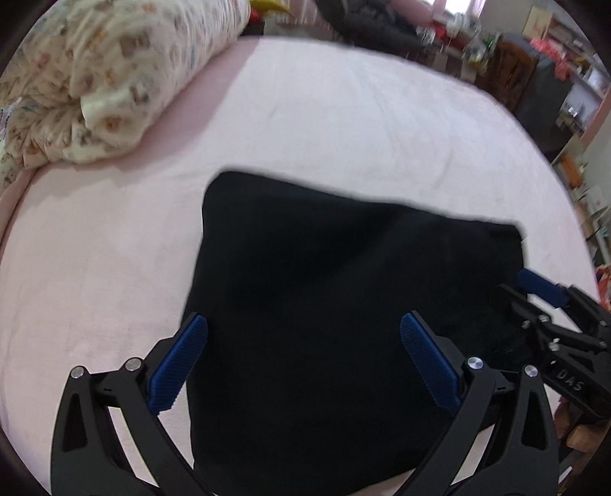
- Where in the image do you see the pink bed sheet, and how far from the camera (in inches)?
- <343, 133>, 11 inches
